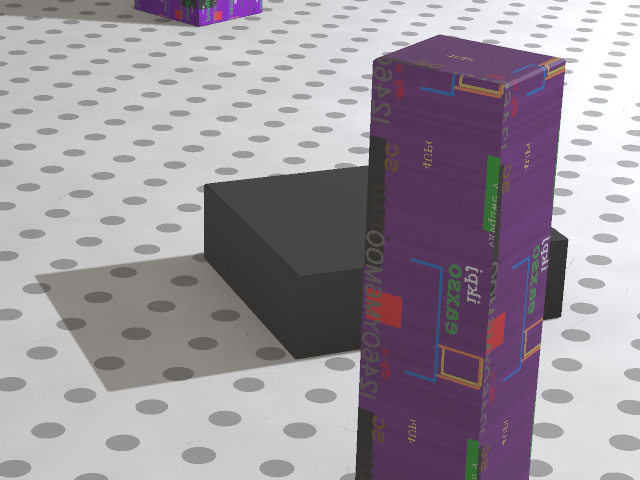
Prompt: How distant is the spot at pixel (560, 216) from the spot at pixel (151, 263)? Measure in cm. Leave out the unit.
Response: 22.9

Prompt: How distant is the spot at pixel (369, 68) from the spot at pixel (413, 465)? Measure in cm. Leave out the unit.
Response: 68.8

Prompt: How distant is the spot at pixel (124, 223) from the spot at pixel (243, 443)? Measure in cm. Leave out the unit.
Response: 24.3

